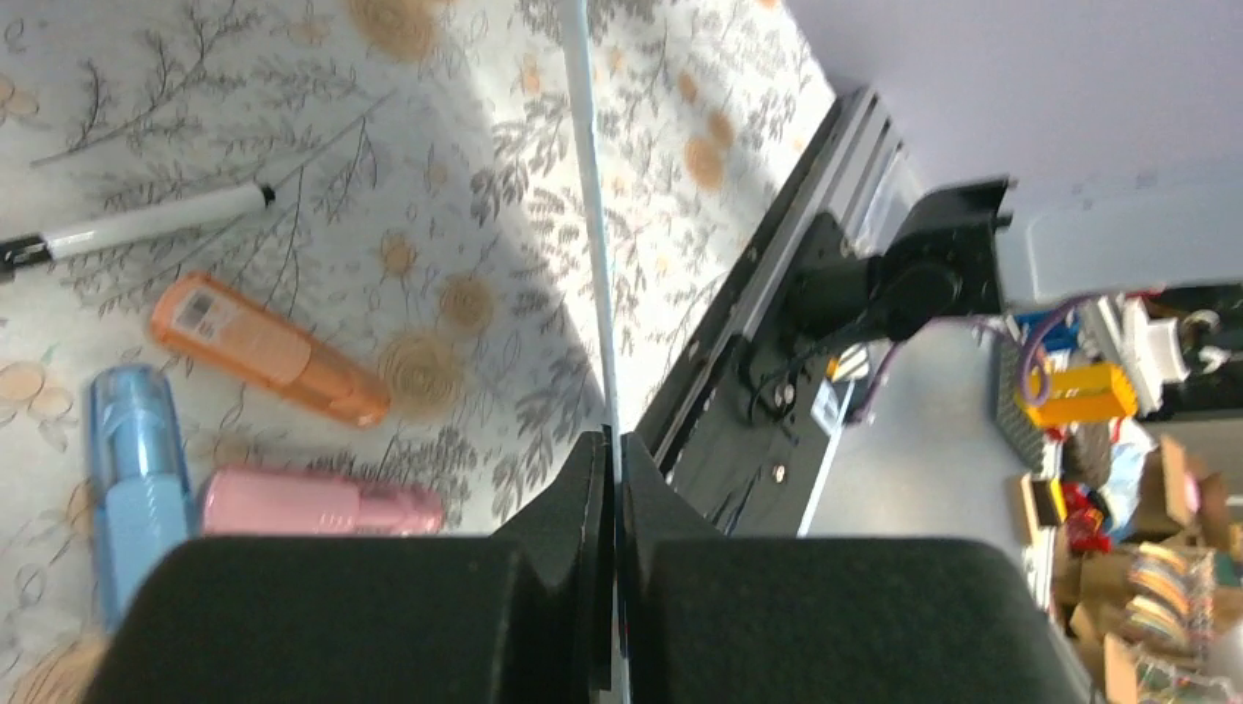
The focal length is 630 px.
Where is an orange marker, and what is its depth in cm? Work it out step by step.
Location: (208, 323)
Edges: (258, 385), (288, 323)
Apparent size = sqrt((288 - 258)^2 + (385 - 323)^2) = 69 px
True size ≈ 2.5 cm
Depth = focal length * true size / apparent size = 630 * 2.5 / 69 = 22.8 cm
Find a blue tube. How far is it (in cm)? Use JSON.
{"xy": [139, 477], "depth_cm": 19.4}
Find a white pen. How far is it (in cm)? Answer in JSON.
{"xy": [226, 204], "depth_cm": 22.9}
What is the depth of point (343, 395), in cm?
24.2
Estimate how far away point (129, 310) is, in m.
0.211
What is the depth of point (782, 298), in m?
0.458
